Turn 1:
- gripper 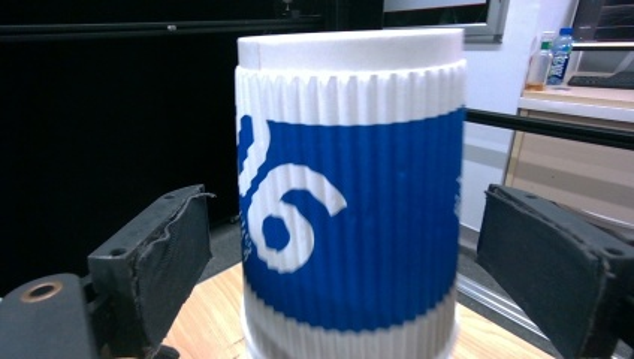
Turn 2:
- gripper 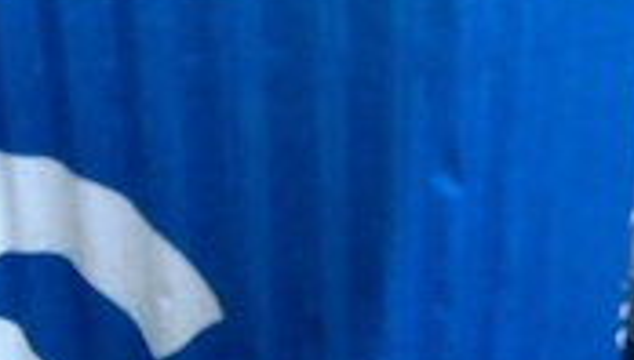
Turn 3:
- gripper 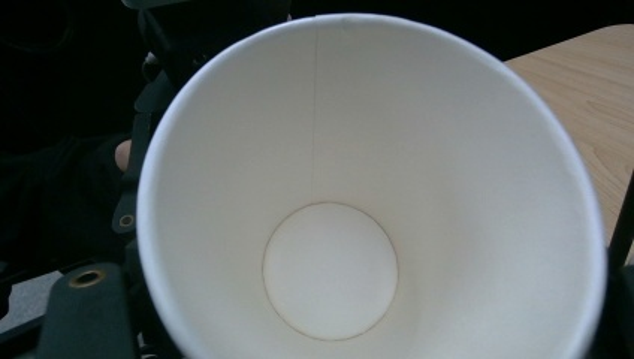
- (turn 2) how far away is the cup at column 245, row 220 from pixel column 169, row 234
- 0.5 centimetres
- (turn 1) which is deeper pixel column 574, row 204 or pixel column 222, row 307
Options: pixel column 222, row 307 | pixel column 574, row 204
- pixel column 574, row 204
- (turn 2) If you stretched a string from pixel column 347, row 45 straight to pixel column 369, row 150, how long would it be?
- 0.6 centimetres
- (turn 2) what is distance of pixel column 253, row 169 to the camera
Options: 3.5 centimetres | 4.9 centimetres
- 4.9 centimetres
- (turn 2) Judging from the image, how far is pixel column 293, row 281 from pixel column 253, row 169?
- 0.8 centimetres
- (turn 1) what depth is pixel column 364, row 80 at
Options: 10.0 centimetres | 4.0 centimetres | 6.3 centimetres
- 6.3 centimetres
